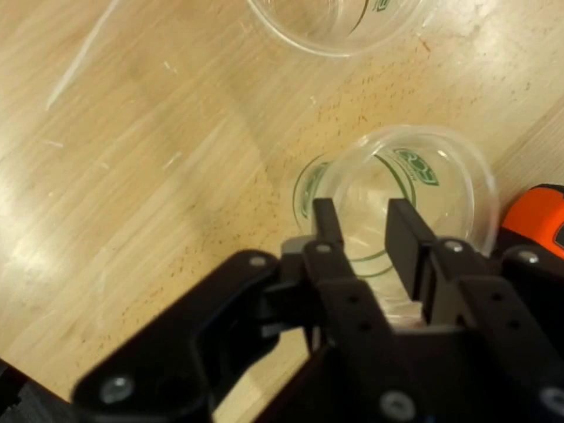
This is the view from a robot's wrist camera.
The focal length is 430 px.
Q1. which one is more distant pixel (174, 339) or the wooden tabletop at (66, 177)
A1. the wooden tabletop at (66, 177)

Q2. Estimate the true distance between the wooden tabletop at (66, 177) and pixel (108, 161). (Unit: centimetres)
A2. around 3.1 centimetres

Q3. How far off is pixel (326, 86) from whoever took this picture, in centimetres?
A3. around 30.7 centimetres

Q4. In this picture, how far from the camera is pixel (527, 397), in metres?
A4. around 0.067 metres

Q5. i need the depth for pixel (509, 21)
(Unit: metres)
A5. around 0.310 metres

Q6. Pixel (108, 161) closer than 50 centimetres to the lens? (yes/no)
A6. yes

